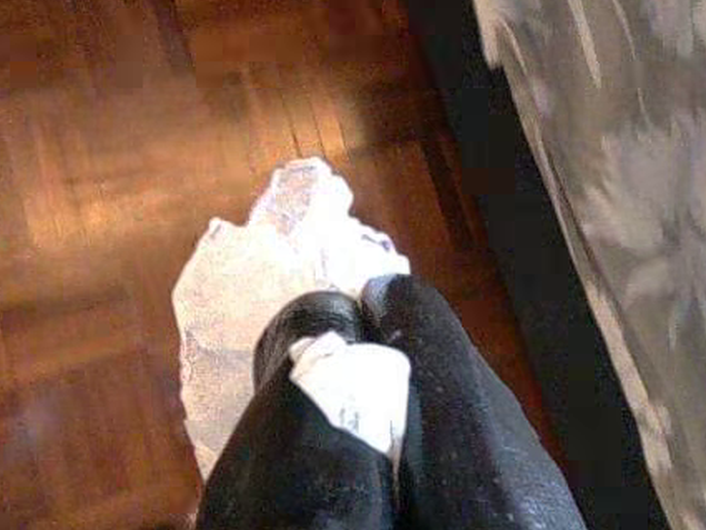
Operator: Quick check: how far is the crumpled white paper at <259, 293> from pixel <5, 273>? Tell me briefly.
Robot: That's roughly 62.7 centimeters.
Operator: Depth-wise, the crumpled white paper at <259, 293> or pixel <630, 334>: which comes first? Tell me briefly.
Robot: The crumpled white paper at <259, 293> is closer.
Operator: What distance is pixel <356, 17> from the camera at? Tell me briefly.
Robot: 72.9 centimeters from the camera.
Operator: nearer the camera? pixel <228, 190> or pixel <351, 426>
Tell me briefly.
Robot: Pixel <351, 426>, by the look of it.
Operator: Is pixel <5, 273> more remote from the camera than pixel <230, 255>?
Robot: Yes.
